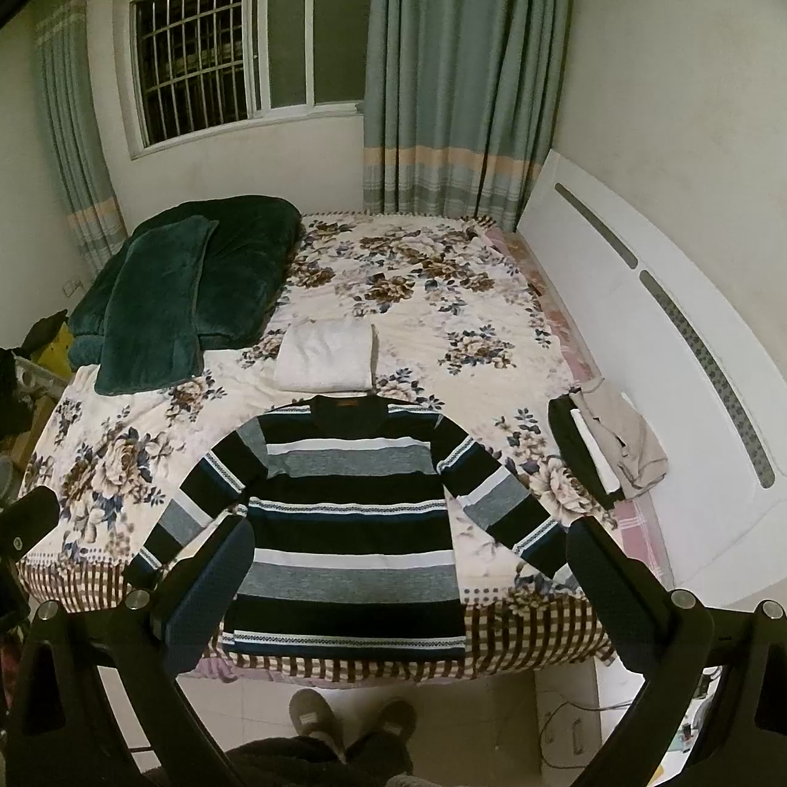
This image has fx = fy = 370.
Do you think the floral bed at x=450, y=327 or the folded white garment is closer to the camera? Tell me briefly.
Closer: the folded white garment

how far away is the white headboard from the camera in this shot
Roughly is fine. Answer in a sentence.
The camera is 28 inches from the white headboard.

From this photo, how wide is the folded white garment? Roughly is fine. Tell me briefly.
Looks like 10 inches.

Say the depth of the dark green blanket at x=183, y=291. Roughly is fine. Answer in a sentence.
It's roughly 36 inches from the lens.

